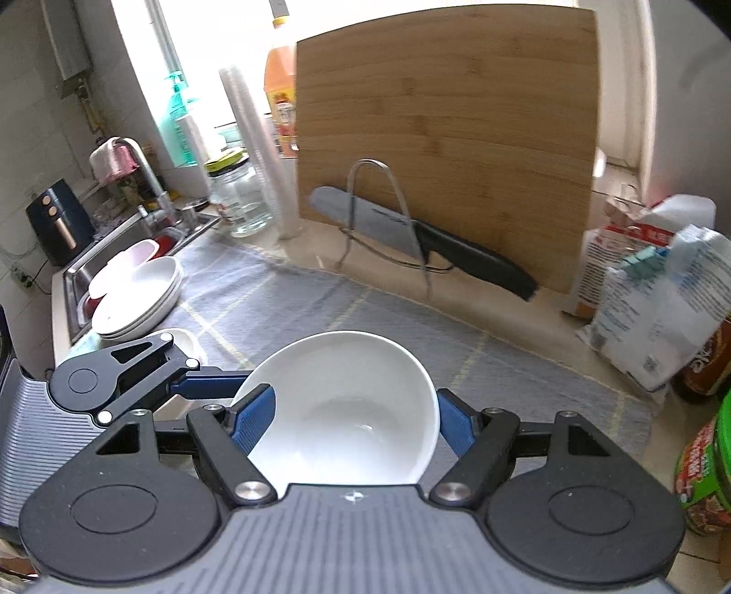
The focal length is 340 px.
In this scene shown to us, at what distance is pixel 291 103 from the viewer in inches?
17.63

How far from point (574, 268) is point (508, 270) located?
5.9 cm

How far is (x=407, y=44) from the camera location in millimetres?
251

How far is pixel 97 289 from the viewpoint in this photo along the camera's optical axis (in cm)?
64.2

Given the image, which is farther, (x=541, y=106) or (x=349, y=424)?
(x=541, y=106)

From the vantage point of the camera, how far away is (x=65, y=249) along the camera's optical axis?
0.91m

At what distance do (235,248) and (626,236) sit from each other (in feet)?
1.84

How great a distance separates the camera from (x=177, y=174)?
883 mm

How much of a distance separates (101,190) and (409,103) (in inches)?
64.94

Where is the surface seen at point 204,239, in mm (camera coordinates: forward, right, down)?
(638, -303, -147)

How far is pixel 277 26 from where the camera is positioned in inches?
15.05

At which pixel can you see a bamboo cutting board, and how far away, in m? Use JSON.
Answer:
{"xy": [448, 146], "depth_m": 0.275}

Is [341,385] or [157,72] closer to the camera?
[341,385]

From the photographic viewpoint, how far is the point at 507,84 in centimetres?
21.2

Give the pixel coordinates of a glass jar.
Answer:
[242, 197]

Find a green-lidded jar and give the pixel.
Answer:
(708,466)

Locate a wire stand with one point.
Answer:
[352,204]

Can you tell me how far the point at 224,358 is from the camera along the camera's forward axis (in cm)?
36.7

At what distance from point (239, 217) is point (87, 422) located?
50.7 cm

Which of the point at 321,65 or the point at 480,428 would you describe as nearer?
the point at 480,428

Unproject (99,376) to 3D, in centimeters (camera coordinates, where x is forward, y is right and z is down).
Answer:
(14.0, -13.3, 3.5)
